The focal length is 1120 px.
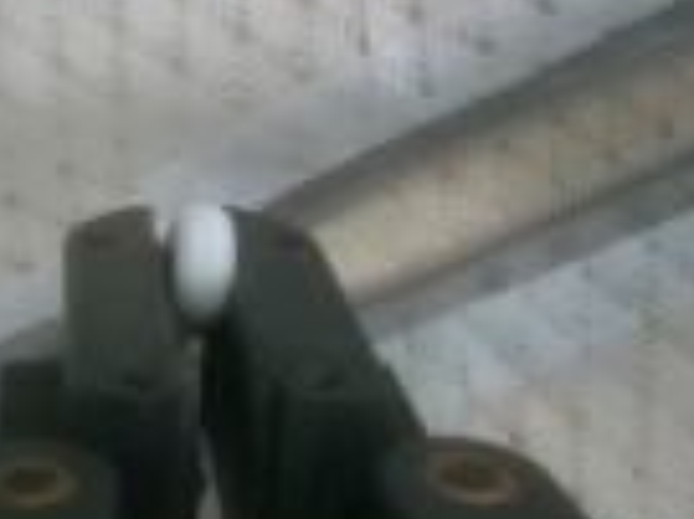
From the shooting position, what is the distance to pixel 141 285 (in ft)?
0.28

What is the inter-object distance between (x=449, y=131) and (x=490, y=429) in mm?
35

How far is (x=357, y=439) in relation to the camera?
74mm

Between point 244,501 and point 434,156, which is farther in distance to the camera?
point 434,156

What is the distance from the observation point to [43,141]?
0.423 ft

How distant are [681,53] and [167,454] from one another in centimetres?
9.3

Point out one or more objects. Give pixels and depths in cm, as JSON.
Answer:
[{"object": "zipper", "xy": [650, 69], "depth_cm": 14.2}]

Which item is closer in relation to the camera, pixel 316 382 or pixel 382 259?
pixel 316 382

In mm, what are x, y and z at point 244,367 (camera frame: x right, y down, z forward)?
(-7, 8, 80)

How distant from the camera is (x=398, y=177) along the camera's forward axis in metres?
0.14

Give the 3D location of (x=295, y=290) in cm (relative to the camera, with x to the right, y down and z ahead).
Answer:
(-0.4, 0.2, 8.7)

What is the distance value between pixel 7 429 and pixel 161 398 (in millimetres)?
12

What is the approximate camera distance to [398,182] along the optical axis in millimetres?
136

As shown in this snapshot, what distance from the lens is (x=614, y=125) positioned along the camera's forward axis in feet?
0.46

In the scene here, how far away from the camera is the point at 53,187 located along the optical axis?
129 mm

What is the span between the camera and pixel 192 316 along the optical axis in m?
0.09

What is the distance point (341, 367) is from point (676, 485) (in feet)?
0.23
